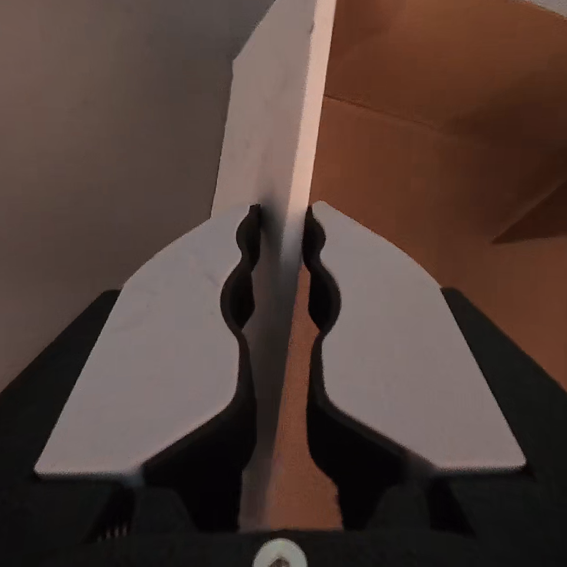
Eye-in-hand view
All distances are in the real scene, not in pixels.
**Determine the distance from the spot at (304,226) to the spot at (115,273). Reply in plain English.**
Between the spot at (304,226) and the spot at (115,273), the distance is 0.110m.

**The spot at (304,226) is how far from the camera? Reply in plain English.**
Measured from the camera, the spot at (304,226) is 0.127m away.

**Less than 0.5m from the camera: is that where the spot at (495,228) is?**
Yes.

